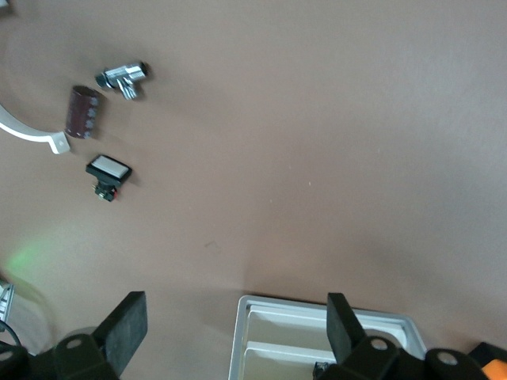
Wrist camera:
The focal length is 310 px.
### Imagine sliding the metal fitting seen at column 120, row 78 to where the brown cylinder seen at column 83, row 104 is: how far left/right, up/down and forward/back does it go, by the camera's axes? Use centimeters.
Left 5.2 cm, then down 2.6 cm, then forward 1.4 cm

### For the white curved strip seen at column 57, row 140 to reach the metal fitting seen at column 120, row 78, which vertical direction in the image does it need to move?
Up

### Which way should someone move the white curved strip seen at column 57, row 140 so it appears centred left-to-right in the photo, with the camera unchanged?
Right

